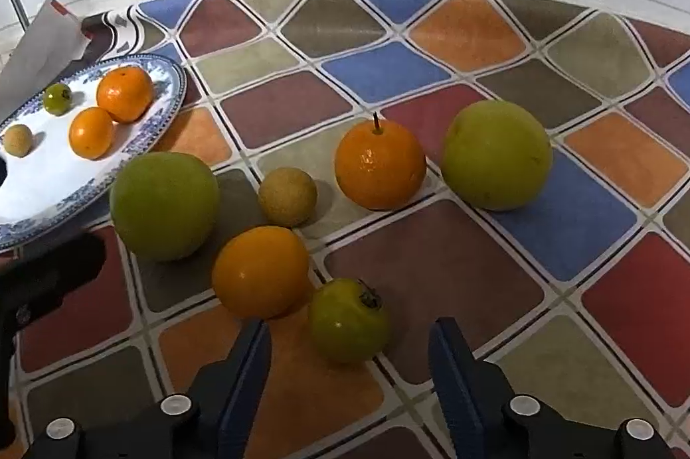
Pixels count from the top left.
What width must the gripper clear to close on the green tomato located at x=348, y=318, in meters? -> 0.026
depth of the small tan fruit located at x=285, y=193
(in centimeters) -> 17.3
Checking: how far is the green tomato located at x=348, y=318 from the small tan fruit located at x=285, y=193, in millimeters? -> 67
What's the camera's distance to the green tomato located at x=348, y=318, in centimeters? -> 12.9
